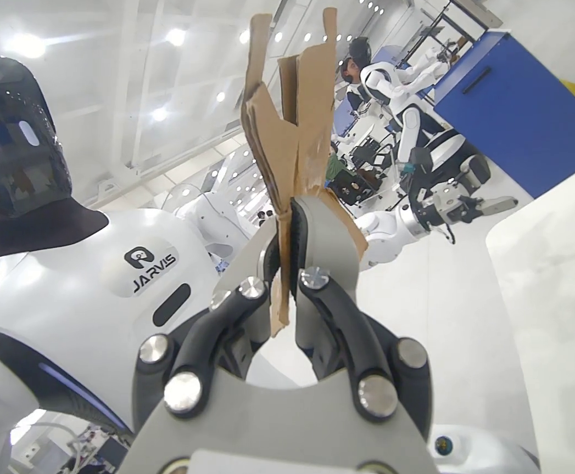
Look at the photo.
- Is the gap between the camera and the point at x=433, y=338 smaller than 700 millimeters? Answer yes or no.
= no
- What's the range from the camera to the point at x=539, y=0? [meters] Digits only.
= 3.034
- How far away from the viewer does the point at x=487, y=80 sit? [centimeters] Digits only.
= 108.9
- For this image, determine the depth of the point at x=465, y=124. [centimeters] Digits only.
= 121.9
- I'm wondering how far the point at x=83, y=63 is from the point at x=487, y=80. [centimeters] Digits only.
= 501.7
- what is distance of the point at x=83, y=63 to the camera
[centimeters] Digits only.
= 347.7
